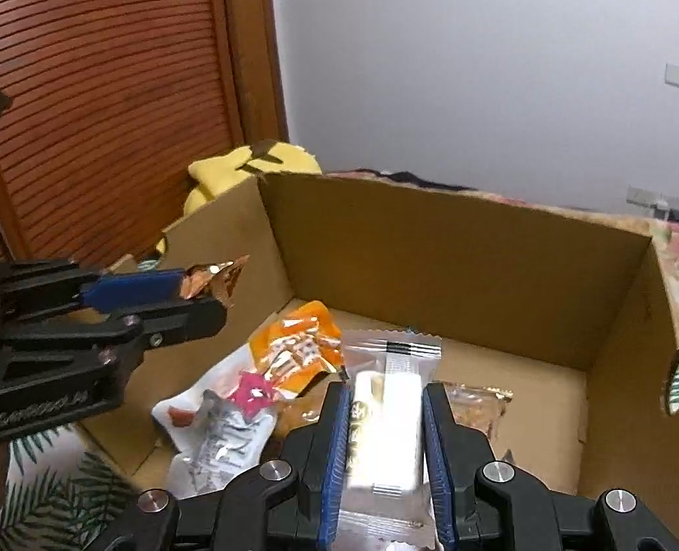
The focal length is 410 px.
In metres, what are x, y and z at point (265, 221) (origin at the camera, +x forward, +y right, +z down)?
(0.343, -0.064, -0.046)

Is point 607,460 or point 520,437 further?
point 520,437

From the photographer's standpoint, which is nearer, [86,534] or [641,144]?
[86,534]

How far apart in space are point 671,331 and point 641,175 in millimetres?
1847

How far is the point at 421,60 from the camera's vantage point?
166.4 cm

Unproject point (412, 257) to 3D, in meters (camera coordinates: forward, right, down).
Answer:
(0.295, 0.053, -0.013)

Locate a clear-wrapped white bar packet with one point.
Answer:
(388, 425)

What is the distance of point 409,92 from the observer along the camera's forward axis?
70.25 inches

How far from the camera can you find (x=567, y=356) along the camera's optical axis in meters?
0.265

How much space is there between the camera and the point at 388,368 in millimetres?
123

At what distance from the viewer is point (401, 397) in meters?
0.113

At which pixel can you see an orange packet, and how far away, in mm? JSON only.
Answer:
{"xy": [296, 347], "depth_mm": 302}

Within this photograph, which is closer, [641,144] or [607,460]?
[607,460]

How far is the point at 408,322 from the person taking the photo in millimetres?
329

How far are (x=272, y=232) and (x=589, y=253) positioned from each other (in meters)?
0.257

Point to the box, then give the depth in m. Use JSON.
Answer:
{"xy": [460, 248], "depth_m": 0.270}

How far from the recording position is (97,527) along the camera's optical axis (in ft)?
0.654

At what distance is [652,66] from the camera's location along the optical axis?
114.6 cm

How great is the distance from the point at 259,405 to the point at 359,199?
0.160 metres

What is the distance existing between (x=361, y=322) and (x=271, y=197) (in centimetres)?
13.1
